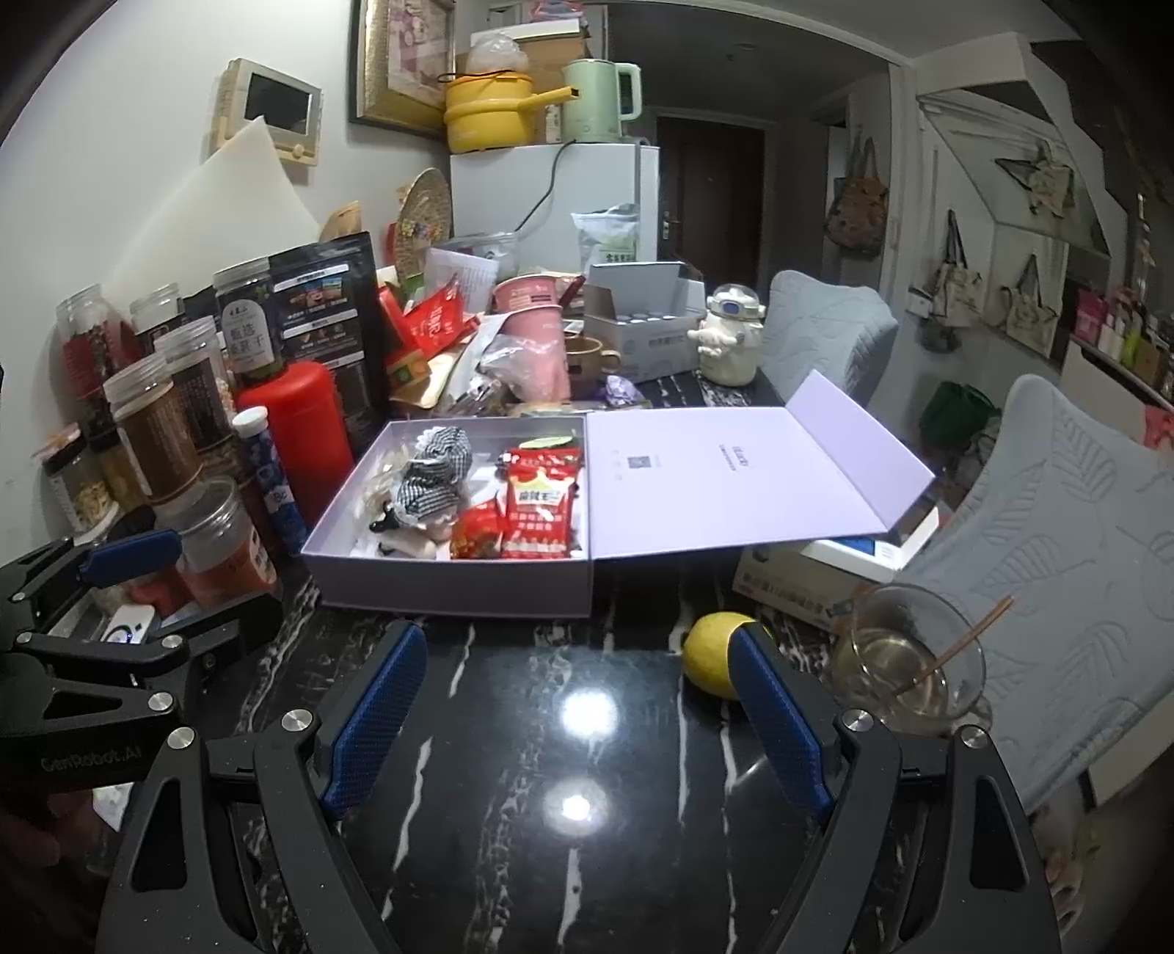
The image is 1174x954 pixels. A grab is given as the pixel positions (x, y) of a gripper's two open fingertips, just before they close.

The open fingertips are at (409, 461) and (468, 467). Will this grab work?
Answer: Yes

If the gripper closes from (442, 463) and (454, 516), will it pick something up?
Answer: No

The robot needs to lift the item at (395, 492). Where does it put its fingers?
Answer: [[385, 488], [474, 462]]

